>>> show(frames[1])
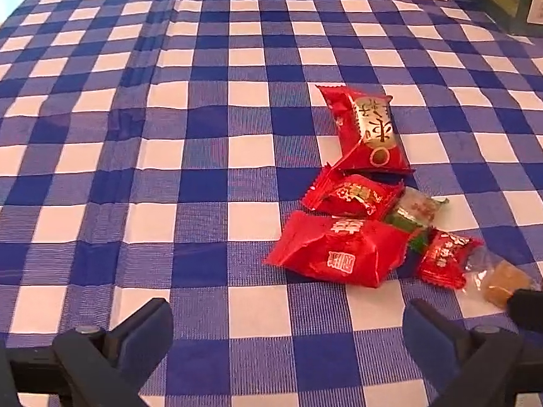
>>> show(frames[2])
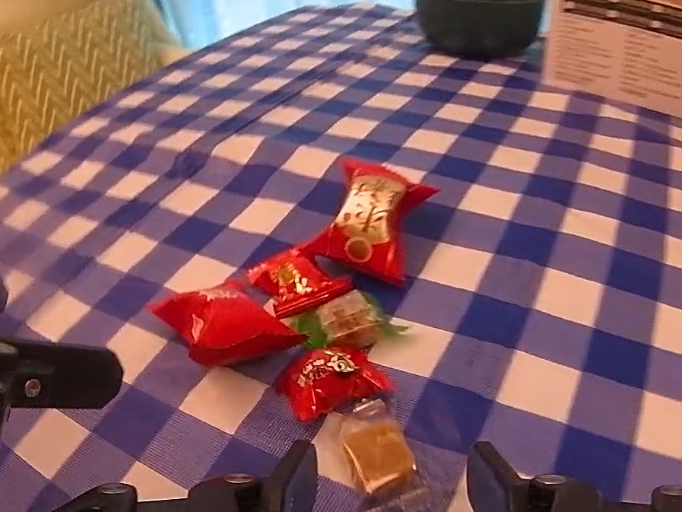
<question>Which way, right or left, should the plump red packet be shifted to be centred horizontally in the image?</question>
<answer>right</answer>
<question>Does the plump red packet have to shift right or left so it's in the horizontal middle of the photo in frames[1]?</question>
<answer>left</answer>
